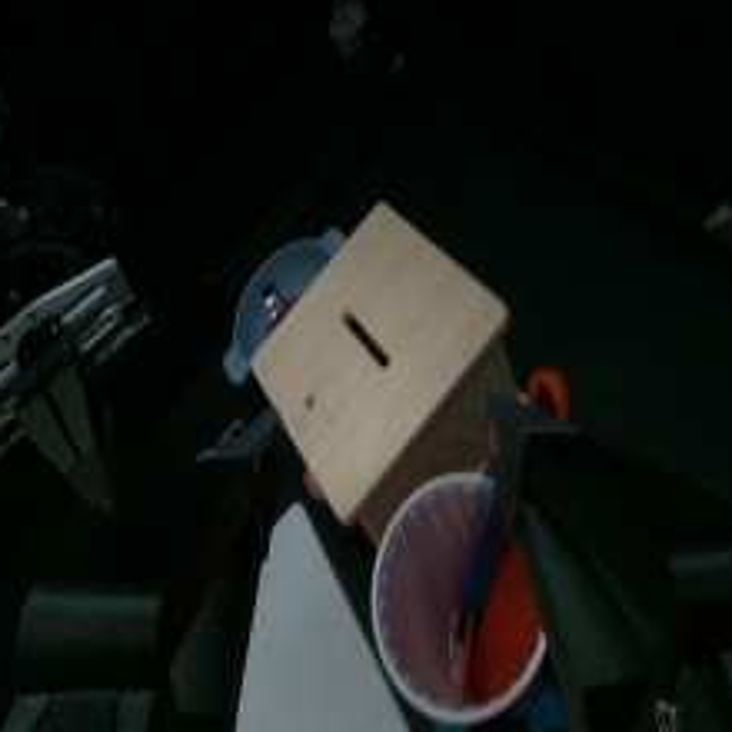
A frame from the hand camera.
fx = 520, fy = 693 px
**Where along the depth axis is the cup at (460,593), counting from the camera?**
35.9 cm

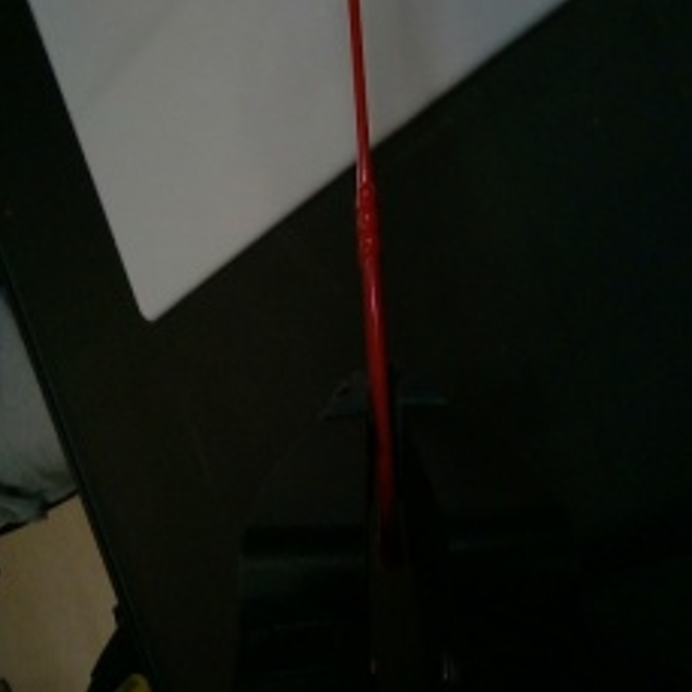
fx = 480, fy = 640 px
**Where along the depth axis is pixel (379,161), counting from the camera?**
21.7 cm

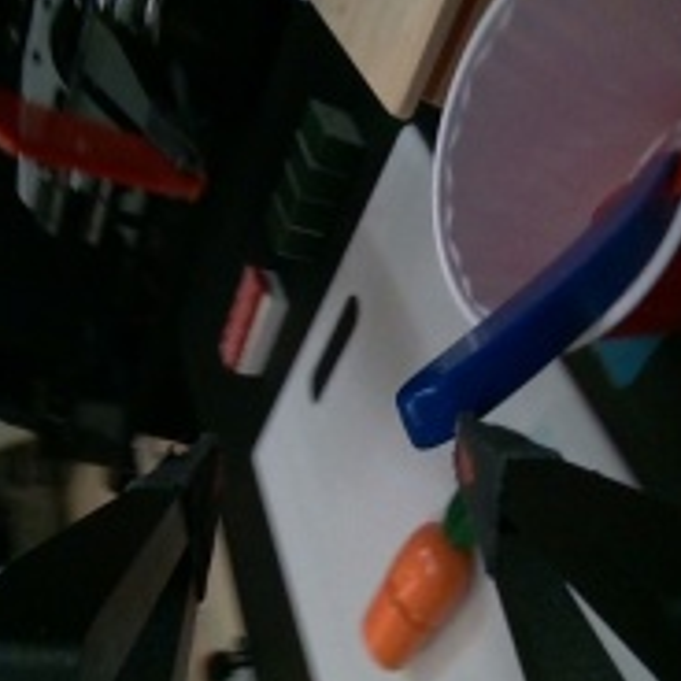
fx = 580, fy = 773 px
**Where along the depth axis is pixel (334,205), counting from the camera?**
47.1 cm

